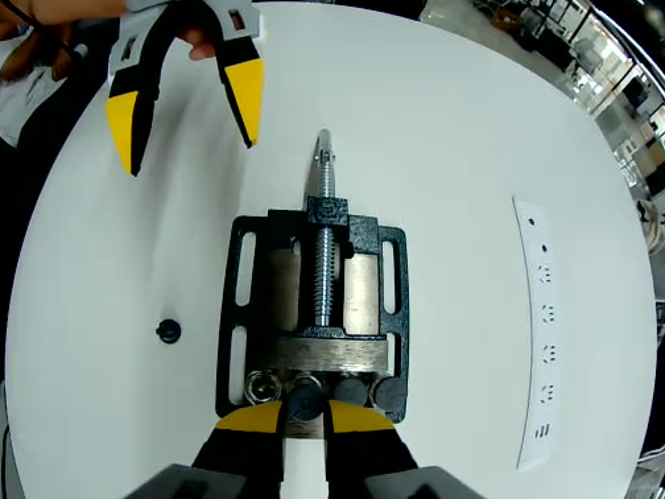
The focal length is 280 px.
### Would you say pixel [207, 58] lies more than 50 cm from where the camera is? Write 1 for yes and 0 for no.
0

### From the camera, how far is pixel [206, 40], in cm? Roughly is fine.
Roughly 15 cm

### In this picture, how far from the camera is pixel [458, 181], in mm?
Roughly 262 mm

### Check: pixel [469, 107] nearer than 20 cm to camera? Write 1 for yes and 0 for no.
0

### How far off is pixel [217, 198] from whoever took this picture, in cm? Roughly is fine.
Roughly 22 cm

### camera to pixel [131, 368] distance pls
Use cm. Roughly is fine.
Roughly 16 cm

